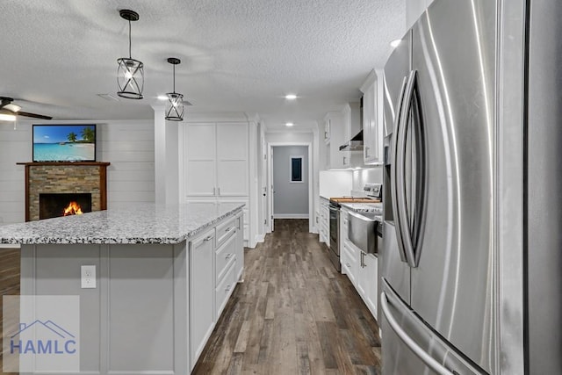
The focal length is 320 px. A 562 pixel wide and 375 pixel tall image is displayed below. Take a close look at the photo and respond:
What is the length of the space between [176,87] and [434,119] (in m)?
3.73

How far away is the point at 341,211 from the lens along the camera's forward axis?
3805 millimetres

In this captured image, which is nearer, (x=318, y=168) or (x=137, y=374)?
(x=137, y=374)

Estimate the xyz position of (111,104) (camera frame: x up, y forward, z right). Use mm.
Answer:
(1278, 4965, -2589)

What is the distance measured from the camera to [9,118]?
486 cm

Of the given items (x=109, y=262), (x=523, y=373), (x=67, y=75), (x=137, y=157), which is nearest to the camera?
(x=523, y=373)

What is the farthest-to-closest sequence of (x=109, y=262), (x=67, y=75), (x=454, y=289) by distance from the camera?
1. (x=67, y=75)
2. (x=109, y=262)
3. (x=454, y=289)

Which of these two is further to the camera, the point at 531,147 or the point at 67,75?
the point at 67,75

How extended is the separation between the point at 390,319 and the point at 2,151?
306 inches

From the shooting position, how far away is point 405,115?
1.05 m

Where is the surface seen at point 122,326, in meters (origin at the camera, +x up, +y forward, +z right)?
(-0.70, 1.64, -0.80)

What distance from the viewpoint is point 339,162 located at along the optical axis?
534 cm

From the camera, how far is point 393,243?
4.29 ft

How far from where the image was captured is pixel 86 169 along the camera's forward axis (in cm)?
619

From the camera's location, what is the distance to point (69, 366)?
5.43ft

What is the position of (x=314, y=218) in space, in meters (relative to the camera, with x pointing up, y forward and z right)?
(-0.69, 7.24, 0.75)

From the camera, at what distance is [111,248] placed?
164 centimetres

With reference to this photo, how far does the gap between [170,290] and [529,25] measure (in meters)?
1.68

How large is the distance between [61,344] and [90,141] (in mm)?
5495

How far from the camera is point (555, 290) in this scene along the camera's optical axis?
0.72 metres

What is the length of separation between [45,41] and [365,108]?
323 centimetres

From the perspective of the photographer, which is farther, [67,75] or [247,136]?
[247,136]

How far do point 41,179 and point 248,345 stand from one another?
5.89 metres
